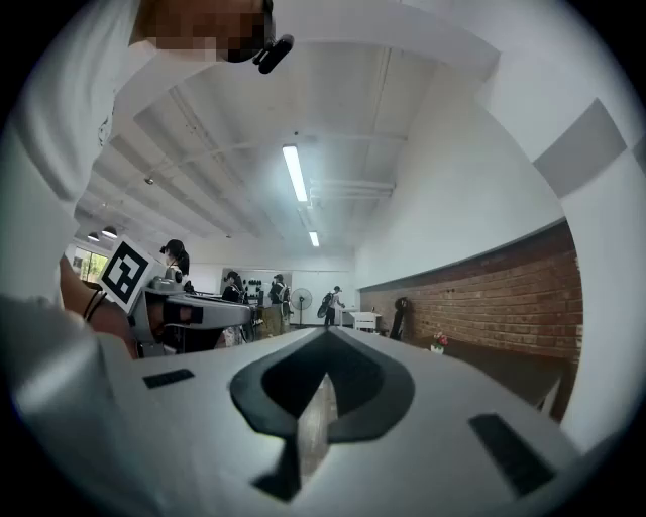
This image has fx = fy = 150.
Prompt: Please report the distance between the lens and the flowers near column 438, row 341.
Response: 0.78 m

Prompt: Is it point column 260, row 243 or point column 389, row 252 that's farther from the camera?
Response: Point column 260, row 243

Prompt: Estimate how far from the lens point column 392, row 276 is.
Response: 2.29 m

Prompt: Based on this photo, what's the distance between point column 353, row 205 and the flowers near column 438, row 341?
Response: 2.94 m

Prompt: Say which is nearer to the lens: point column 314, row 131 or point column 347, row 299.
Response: Point column 314, row 131

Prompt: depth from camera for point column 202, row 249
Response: 4.89 m

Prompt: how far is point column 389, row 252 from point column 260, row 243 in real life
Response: 4.41 m

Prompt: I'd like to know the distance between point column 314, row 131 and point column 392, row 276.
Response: 2.39 m

